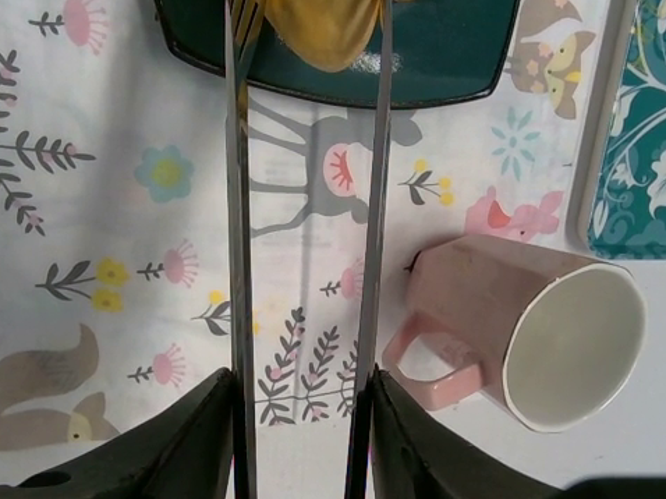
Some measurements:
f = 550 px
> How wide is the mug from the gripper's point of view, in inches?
3.1 inches
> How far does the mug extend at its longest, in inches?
Approximately 4.4 inches.
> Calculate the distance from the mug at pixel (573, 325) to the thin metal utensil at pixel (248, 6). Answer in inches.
Looks like 7.9 inches.
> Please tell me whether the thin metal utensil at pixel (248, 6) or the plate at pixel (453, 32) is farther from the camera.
The plate is deeper.
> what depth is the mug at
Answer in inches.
It's 10.3 inches away.
